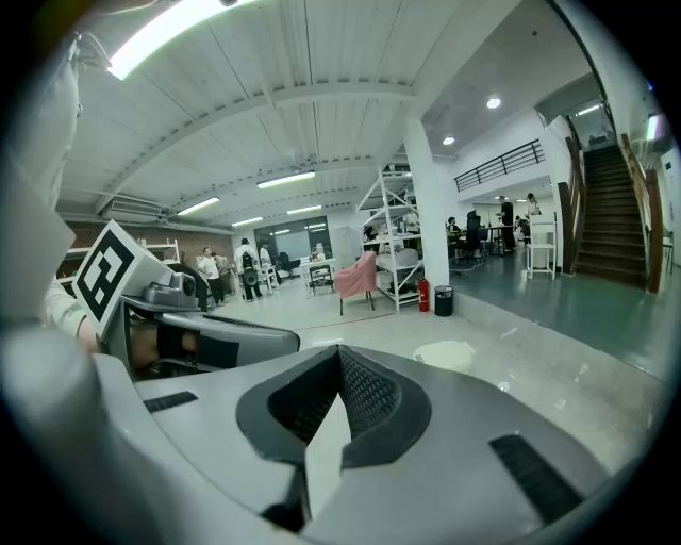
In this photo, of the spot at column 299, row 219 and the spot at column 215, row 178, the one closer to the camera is the spot at column 215, row 178.
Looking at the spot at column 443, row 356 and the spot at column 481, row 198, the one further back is the spot at column 481, row 198.
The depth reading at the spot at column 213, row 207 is 3.78 metres.
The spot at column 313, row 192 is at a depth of 4.52 metres.
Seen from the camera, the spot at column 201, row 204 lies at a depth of 2.72 metres.
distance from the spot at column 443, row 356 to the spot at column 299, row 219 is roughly 5.19 metres
